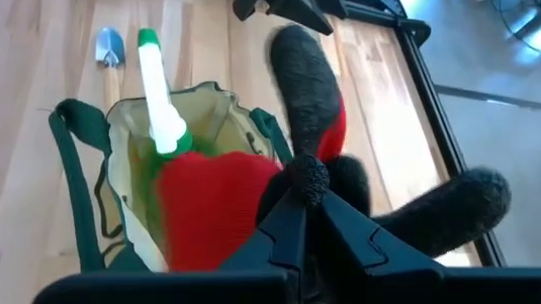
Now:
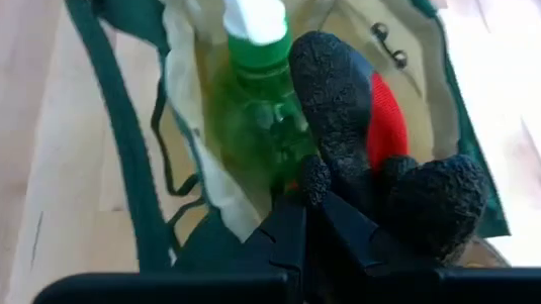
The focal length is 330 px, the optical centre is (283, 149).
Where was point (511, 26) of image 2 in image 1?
[378, 111]
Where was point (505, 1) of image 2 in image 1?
[375, 92]
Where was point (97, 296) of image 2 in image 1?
on the gripper
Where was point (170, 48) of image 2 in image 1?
[112, 151]
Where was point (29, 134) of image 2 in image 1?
out of view
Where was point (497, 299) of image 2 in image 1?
on the gripper
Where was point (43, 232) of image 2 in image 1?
[0, 271]
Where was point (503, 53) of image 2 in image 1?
[371, 131]
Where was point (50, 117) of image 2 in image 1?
[12, 181]
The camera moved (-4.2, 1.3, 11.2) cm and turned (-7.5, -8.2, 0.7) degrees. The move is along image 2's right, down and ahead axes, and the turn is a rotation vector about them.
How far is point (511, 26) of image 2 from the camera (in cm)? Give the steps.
Match in image 1: (378, 111)
Lens distortion: small
Without the rotation = (378, 111) rotated by (7.5, 8.2, -0.7) degrees = (434, 61)
Parallax in x = 434 - 511 = -77 px
Pixels from centre = 434 - 283 = 151 px
Depth = (focal length * move right - pixels from centre * move ahead) / parallax = (330 * (-4.2) - 151 * 11.2) / (-77) = (-1386 - 1691.2) / (-77) = -3077.2 / (-77) = 40.0 cm
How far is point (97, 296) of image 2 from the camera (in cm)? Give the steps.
Match in image 1: it moves with the camera, so can't triangulate
Estimated depth ≈ 3.4 cm
